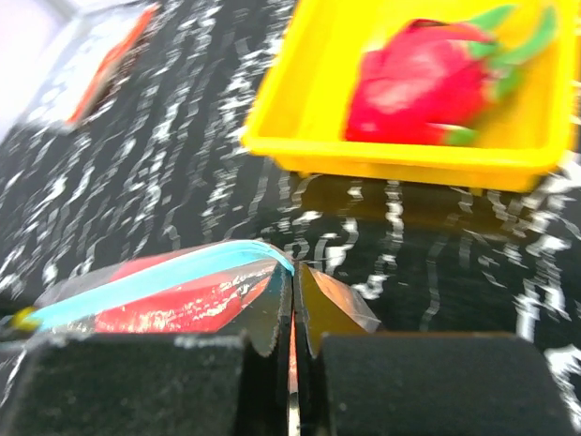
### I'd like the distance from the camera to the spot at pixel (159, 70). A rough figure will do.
Measured from the camera, the spot at pixel (159, 70) is 0.56 m away.

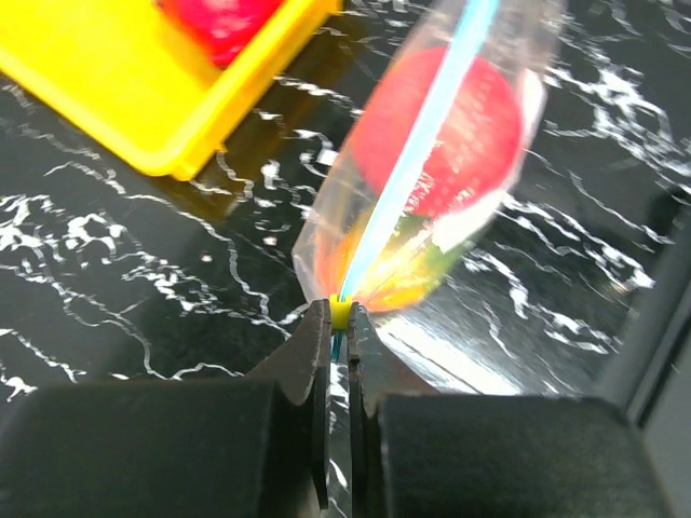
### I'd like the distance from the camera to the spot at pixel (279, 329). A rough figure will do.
Measured from the camera, the spot at pixel (279, 329) is 0.30 m away.

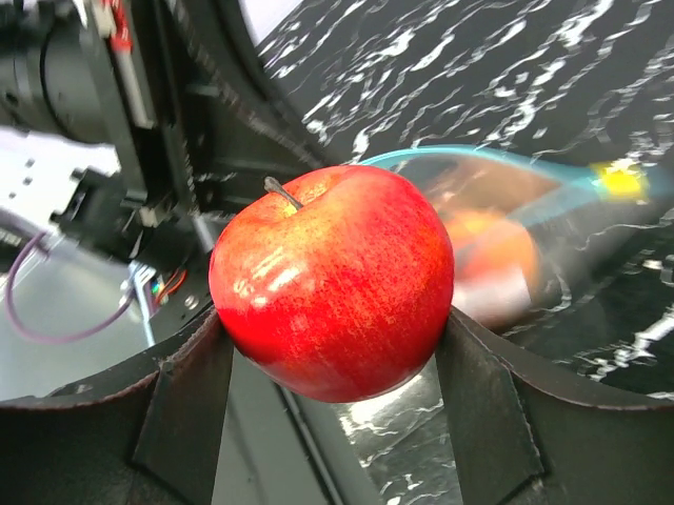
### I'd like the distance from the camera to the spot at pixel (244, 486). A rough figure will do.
Measured from the camera, the spot at pixel (244, 486) is 0.36 m away.

